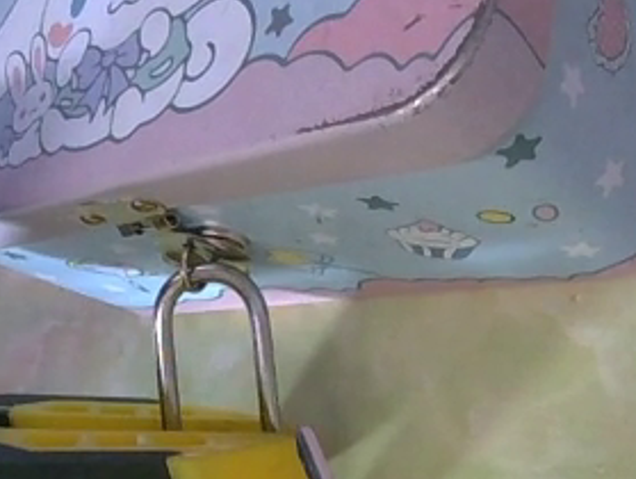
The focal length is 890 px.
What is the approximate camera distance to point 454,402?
0.603ft

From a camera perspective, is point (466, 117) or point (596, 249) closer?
point (466, 117)

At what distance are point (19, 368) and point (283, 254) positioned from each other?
0.158 m

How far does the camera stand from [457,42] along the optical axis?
11.4 cm

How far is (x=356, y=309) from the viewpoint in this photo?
21.2 centimetres

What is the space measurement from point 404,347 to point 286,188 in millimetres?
66

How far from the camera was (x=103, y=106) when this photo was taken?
17.0 cm

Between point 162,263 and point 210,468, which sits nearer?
point 210,468

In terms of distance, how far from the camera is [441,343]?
0.191 meters

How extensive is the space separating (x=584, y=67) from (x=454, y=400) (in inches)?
3.06

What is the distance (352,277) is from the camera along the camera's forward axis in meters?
0.197

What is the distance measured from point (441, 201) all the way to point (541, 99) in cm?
2.6

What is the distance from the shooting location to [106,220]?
0.178m

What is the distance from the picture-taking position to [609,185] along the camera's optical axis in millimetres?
145

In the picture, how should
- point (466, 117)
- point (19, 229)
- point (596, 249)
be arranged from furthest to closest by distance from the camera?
point (19, 229) > point (596, 249) > point (466, 117)

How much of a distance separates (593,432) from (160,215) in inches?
3.59

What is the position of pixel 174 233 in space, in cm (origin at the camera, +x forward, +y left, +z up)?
(18.1, 2.8, 0.1)

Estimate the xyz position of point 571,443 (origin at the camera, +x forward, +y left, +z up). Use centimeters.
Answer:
(16.3, -4.8, -3.9)

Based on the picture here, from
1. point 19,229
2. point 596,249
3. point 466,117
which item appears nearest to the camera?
point 466,117

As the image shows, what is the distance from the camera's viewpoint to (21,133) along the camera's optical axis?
0.189 m

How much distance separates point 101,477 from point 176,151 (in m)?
0.057

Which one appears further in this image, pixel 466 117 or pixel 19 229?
pixel 19 229

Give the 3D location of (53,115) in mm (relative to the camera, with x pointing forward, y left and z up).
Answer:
(182, 52, 24)
